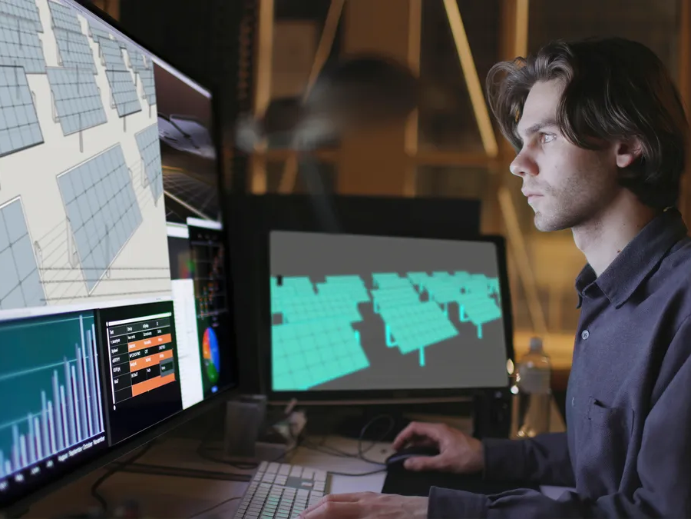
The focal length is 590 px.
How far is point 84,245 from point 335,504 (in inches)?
18.0

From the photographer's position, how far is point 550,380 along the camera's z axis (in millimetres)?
1510

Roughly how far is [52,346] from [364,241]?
76 centimetres

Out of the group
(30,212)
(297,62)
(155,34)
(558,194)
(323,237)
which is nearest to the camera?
(30,212)

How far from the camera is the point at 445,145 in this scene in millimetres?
3149

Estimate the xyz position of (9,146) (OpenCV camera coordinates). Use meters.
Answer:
(-0.35, -0.12, 0.59)

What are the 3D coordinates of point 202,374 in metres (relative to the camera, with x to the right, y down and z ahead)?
(-0.25, 0.20, 0.99)

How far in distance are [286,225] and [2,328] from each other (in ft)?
2.70

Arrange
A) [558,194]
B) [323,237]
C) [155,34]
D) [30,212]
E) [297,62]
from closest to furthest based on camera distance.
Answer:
[30,212] < [558,194] < [323,237] < [155,34] < [297,62]

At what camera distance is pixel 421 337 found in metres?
1.28

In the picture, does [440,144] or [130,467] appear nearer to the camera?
[130,467]

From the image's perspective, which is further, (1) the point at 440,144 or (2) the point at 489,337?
(1) the point at 440,144

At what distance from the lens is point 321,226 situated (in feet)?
4.34

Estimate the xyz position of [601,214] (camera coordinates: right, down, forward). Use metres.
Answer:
(0.40, -0.07, 0.95)

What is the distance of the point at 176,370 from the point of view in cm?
90

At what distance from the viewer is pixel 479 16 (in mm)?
3119

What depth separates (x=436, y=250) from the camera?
1.33 m

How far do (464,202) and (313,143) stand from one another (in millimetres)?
793

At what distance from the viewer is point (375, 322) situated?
1.26 m

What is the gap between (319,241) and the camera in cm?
125

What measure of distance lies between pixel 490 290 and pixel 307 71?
2122mm

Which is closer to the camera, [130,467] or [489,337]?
[130,467]

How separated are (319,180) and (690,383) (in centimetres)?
138
